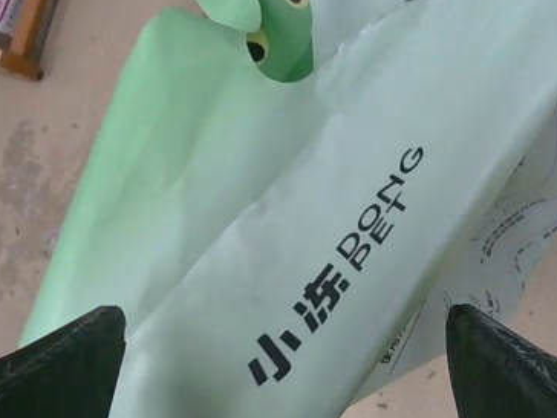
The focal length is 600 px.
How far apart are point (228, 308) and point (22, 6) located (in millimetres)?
352

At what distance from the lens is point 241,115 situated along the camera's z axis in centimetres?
16.1

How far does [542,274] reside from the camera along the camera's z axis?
0.877 ft

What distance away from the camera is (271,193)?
152mm

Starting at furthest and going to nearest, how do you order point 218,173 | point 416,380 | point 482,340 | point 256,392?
point 416,380
point 218,173
point 256,392
point 482,340

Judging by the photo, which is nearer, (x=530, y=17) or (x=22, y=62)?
(x=530, y=17)

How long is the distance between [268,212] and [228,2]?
101mm

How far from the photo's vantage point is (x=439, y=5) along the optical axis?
0.151 meters

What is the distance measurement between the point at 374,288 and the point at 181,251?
52mm

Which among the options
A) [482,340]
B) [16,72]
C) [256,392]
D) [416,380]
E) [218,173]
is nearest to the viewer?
[482,340]

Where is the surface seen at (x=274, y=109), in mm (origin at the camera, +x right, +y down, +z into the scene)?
(-1, -27, 160)

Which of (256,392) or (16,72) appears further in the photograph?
(16,72)

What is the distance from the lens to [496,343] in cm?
11.3

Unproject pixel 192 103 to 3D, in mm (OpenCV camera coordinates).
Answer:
(-23, -28, 163)

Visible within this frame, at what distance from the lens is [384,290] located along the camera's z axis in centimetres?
13.4

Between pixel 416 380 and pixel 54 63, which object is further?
pixel 54 63

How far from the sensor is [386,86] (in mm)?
148

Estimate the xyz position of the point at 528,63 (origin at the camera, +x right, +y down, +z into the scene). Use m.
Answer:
(0.056, -0.033, 0.130)

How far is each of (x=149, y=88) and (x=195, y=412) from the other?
85mm

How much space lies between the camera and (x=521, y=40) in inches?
5.20

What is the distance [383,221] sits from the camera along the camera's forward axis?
0.138m

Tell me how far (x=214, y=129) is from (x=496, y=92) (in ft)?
0.238

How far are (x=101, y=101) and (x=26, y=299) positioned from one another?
0.140m
